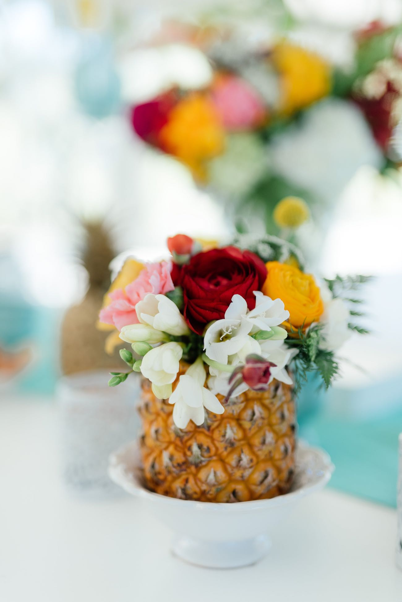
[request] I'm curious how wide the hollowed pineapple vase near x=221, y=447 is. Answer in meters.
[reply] about 0.110 m
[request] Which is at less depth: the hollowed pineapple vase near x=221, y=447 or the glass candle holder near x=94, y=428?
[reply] the hollowed pineapple vase
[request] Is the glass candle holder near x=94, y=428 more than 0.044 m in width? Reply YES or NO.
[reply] YES
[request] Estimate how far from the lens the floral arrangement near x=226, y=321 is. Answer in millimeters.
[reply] about 582 mm
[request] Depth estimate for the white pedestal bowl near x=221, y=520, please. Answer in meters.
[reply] about 0.628 m
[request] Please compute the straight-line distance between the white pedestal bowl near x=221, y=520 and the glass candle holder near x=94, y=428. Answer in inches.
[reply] about 7.6 in
